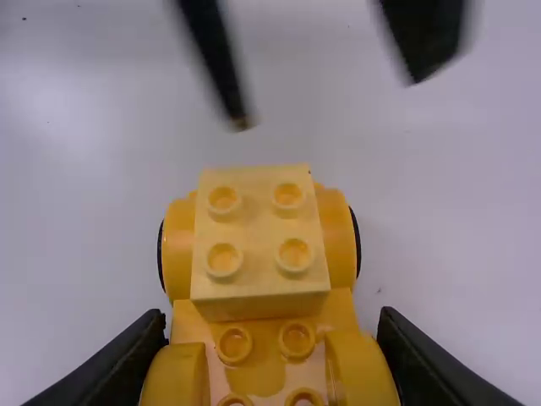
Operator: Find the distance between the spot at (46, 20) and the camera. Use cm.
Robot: 24.9cm
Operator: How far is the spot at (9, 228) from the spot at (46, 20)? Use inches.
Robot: 7.8in
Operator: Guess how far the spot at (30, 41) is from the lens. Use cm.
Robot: 22.9cm
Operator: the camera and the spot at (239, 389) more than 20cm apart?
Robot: no
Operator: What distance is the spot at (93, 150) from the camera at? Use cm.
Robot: 16.2cm
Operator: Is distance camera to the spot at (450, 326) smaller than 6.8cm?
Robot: no
